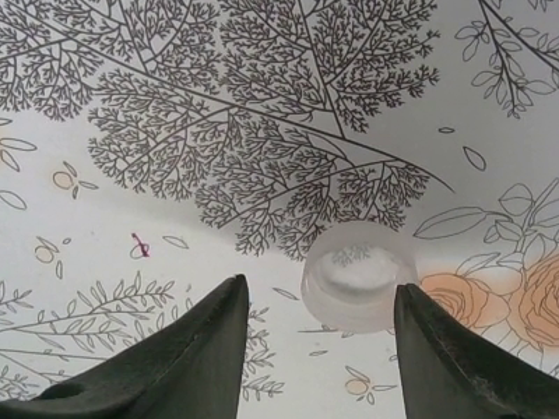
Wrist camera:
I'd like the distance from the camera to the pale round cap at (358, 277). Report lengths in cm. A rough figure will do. 16
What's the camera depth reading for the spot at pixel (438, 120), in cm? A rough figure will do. 14
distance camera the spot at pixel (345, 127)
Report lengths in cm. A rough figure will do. 14
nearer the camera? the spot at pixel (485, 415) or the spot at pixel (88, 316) spot at pixel (485, 415)
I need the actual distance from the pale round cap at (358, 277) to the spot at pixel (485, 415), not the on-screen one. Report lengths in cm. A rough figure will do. 10
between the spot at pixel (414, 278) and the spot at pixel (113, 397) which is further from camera spot at pixel (414, 278)
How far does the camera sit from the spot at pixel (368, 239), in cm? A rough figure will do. 16
